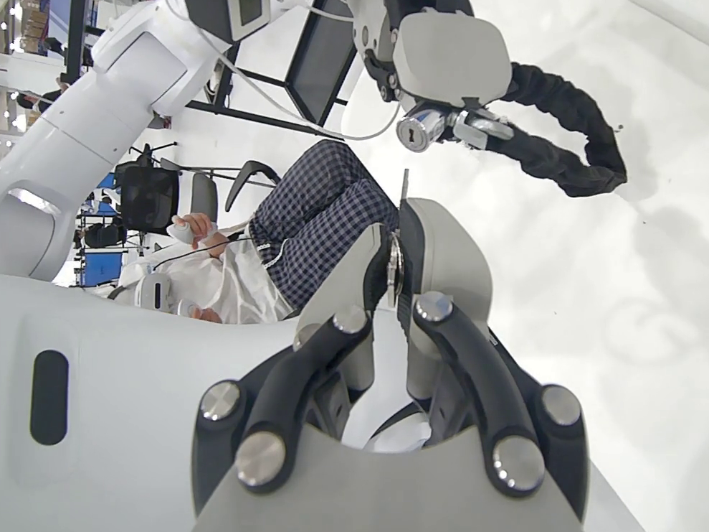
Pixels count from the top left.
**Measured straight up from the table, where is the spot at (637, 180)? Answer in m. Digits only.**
0.00

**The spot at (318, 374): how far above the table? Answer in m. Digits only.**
0.39

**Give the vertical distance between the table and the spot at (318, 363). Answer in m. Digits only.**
0.39

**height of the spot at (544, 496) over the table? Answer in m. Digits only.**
0.38

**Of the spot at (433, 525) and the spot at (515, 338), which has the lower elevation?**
spot at (515, 338)

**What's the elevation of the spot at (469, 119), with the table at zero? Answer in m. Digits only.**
0.30

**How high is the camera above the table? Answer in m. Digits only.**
0.43

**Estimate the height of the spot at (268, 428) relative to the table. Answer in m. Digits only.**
0.40

